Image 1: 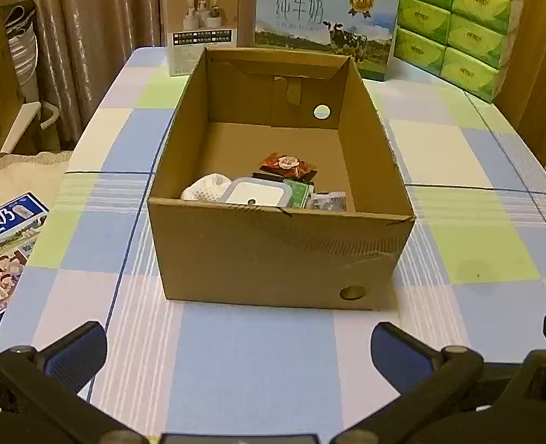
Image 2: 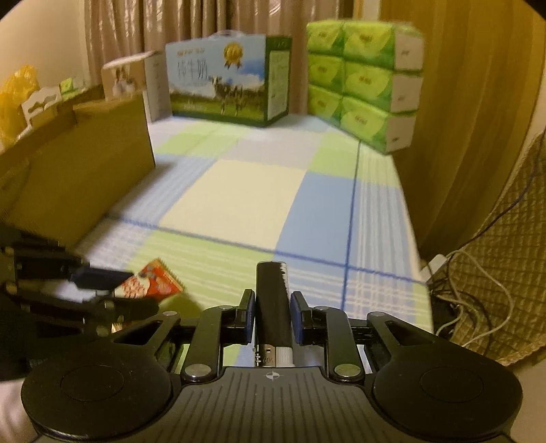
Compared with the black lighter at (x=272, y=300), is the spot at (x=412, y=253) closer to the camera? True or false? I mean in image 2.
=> False.
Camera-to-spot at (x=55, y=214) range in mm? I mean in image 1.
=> 459 mm.
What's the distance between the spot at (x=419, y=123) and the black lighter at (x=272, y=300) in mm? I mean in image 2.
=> 600 mm.
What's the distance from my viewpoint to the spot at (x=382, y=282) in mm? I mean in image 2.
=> 235 mm.
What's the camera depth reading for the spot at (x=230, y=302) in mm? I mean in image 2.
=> 219 mm.
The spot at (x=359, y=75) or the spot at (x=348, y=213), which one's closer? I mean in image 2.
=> The spot at (x=348, y=213).
